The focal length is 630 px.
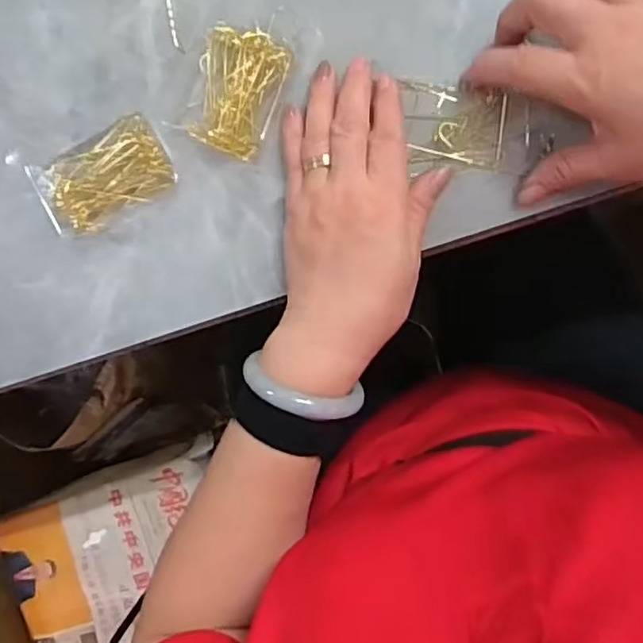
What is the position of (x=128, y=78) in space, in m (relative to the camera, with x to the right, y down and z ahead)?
(-0.114, -0.144, 0.374)

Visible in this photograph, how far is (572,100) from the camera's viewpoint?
0.298m

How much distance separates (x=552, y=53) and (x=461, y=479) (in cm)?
21.7

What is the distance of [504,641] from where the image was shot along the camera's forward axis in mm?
234

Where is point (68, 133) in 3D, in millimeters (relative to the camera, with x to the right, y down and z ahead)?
(-152, -113, 380)

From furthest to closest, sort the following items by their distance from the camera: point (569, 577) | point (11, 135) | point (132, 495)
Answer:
point (132, 495)
point (11, 135)
point (569, 577)

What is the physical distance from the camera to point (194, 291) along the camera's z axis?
381mm

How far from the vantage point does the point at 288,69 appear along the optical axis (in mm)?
354

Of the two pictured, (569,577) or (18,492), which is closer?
(569,577)

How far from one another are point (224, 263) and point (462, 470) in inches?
7.15

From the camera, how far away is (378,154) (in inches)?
13.01

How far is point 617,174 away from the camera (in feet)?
1.018

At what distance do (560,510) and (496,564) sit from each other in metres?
0.039

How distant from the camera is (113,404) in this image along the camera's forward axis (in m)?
0.727

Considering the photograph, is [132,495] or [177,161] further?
[132,495]

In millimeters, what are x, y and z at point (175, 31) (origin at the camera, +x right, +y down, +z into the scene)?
(-85, -169, 367)

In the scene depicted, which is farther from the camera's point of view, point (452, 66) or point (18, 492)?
point (18, 492)

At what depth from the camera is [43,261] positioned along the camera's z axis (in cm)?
38.7

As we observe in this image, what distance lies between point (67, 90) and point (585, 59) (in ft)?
0.945

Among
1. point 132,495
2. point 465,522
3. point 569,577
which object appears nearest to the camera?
point 569,577

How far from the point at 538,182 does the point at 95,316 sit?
26.8cm

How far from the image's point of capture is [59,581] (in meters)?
0.711

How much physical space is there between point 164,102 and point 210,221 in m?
0.073
